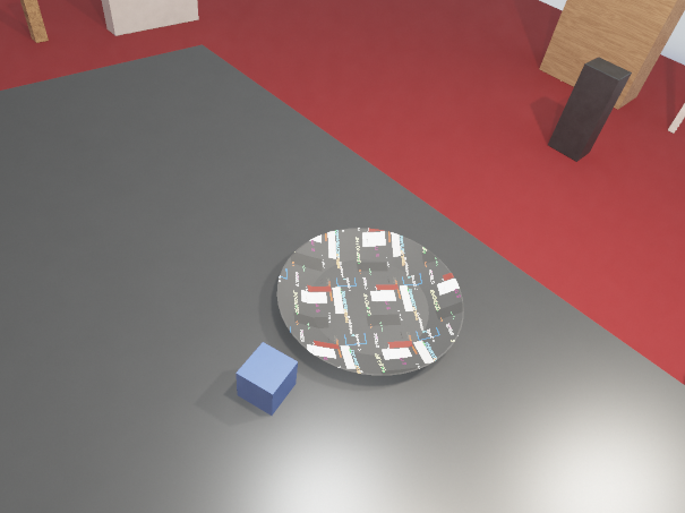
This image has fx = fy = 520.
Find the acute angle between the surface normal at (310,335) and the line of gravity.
29 degrees
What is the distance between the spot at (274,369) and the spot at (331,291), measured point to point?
0.192 m
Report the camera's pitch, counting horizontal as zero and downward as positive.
46 degrees
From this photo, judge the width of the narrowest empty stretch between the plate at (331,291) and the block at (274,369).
0.034 m
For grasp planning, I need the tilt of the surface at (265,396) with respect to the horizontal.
89 degrees
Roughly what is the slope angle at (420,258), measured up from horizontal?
29 degrees
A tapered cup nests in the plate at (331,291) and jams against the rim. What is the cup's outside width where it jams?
0.276 m
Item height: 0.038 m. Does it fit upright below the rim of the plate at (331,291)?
nope
